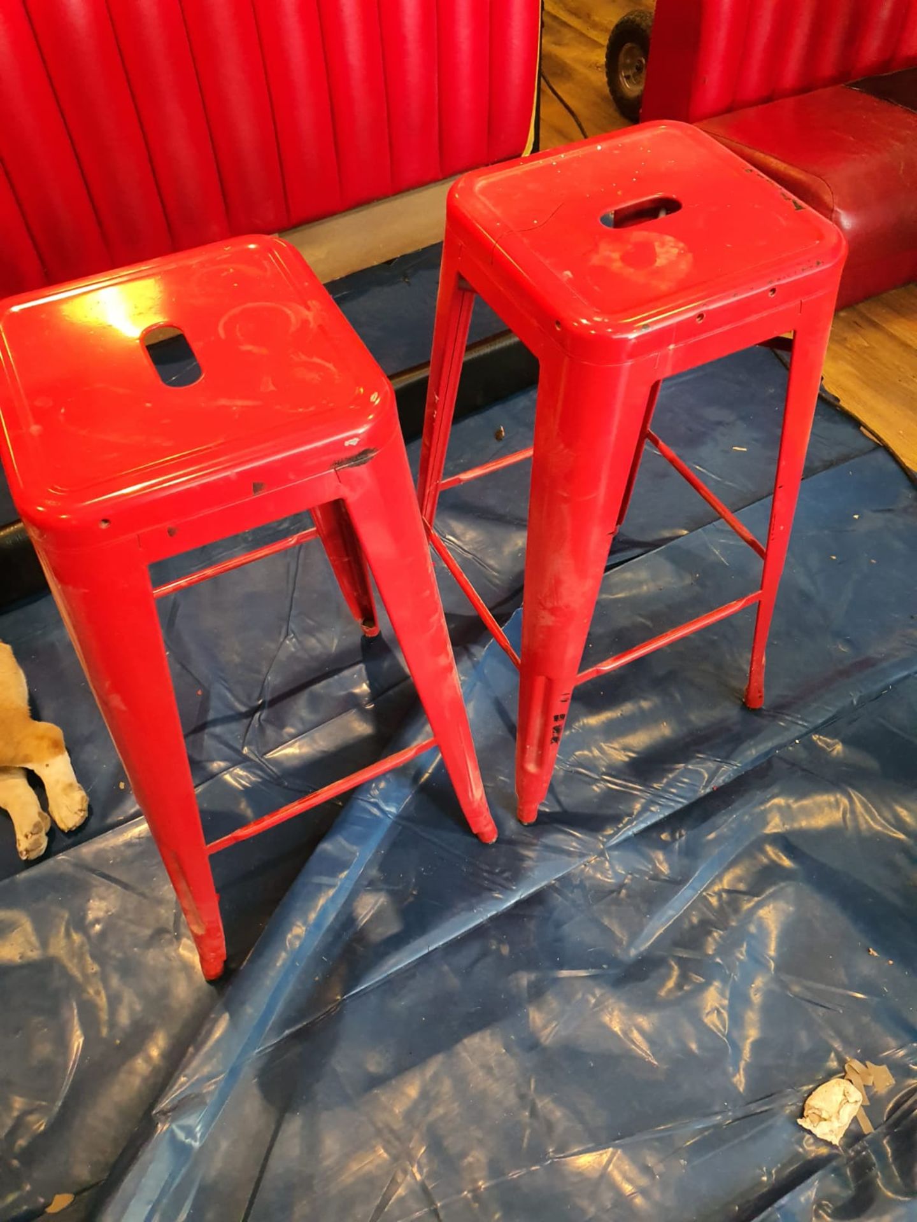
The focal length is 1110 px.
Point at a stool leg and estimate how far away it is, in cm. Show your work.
Pixel: (567, 545)
Endpoints: (523, 820), (597, 369)
Size in the image = √((597 − 523)² + (820 − 369)²) = 457 px
Actual size ≈ 49.5 cm
Depth = focal length × actual size ÷ size in the image = 1110 × 49.5 ÷ 457 = 120.2 cm
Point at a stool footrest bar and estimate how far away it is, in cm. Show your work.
Pixel: (321, 797)
Endpoints: (207, 851), (434, 741)
Size in the image = √((434 − 207)² + (851 − 741)²) = 252 px
Actual size ≈ 30.7 cm
Depth = focal length × actual size ÷ size in the image = 1110 × 30.7 ÷ 252 = 135.2 cm
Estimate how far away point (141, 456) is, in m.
0.989
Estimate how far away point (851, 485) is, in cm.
196.2
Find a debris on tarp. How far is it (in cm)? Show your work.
Pixel: (844, 1100)
Endpoints: (810, 1131), (884, 1066)
Size in the image = √((884 − 810)² + (1131 − 1066)²) = 98 px
Actual size ≈ 11.7 cm
Depth = focal length × actual size ÷ size in the image = 1110 × 11.7 ÷ 98 = 132.5 cm
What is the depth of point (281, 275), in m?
1.177
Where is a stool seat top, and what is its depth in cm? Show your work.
Pixel: (640, 229)
Endpoints: (453, 225), (841, 236)
Size in the image = √((841 − 453)² + (236 − 225)²) = 388 px
Actual size ≈ 41.6 cm
Depth = focal length × actual size ÷ size in the image = 1110 × 41.6 ÷ 388 = 119.0 cm
